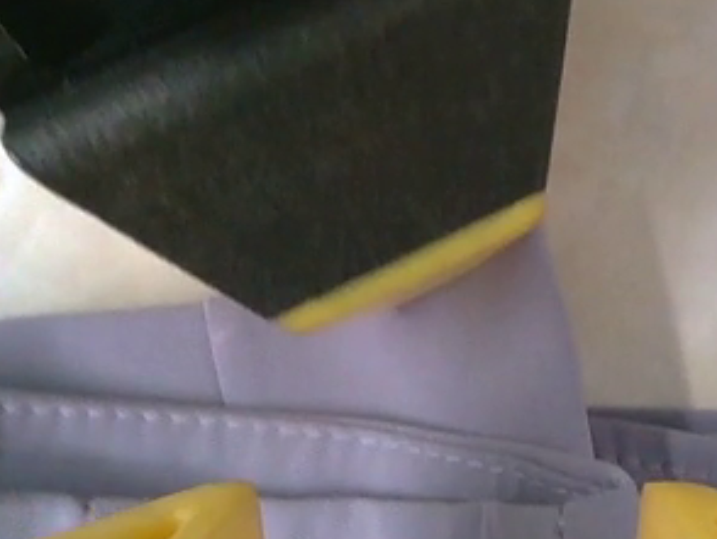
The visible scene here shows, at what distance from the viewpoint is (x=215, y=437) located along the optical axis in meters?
0.171

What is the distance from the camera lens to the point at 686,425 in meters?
0.163

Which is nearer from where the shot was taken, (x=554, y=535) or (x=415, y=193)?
(x=415, y=193)

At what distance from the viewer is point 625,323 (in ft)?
0.548

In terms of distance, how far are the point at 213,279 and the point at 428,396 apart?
2.85 inches

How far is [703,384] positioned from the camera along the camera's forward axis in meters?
0.164

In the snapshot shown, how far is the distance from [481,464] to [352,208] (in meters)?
0.076

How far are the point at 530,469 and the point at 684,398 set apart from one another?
0.029 m

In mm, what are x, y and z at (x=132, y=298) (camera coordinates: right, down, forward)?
(-39, 5, 174)

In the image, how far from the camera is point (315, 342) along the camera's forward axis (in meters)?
0.173

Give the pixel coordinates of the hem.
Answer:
(401,457)

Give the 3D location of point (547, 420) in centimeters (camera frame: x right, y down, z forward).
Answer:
(3.3, 2.6, 16.6)

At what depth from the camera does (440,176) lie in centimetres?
10.4

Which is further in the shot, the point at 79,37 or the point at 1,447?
the point at 1,447

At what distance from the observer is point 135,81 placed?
0.090m

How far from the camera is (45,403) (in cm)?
17.3

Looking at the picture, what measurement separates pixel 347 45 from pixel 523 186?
0.030 m
